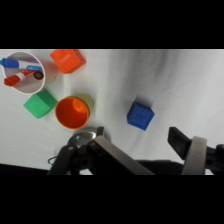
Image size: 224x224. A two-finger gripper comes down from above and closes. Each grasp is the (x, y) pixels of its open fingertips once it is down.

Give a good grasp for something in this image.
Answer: [[73, 92], [93, 114]]

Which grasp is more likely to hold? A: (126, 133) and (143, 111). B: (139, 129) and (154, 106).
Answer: B

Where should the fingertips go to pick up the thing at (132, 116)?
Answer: [[134, 127], [146, 102]]

